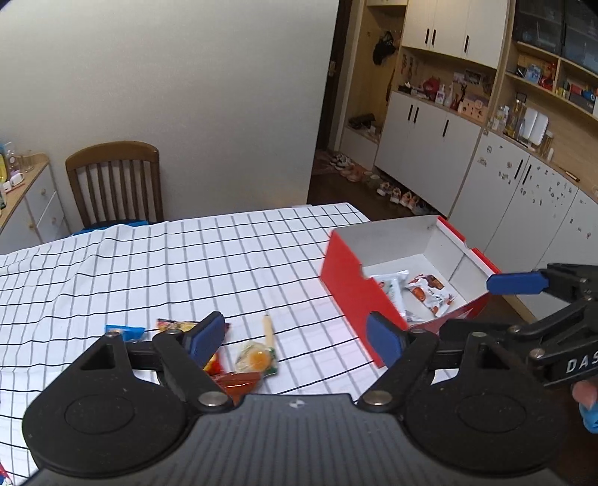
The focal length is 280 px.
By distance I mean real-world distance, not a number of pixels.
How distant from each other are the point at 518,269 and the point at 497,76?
4.411ft

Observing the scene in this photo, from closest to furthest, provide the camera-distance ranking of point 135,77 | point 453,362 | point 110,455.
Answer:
point 110,455 < point 453,362 < point 135,77

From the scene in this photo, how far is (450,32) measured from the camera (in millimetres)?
1391

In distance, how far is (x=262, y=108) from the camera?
3.683 ft

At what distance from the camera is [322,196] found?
2.372 metres

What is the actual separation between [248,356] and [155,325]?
0.527ft

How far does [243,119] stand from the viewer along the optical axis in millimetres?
1118

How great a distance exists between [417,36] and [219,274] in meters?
2.471

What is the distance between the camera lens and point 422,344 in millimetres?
85

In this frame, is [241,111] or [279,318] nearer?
[279,318]

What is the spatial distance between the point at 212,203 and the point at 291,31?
2.912 ft

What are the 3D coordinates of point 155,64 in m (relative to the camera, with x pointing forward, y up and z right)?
(0.798, 0.707, -0.537)

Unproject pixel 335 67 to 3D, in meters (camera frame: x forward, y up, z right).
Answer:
(2.572, 1.984, 0.435)

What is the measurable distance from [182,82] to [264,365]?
1.065 m

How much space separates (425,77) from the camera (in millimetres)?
2084

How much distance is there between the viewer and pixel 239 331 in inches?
15.59

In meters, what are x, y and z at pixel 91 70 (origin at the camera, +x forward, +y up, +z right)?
(0.676, 0.678, -0.773)

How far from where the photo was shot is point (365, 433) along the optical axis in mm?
48

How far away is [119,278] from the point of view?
0.433 metres

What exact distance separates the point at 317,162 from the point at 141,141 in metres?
2.224

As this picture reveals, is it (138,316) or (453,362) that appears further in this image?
(138,316)

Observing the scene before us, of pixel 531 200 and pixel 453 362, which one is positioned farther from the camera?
pixel 531 200

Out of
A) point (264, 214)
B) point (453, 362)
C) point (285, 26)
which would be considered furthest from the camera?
point (285, 26)
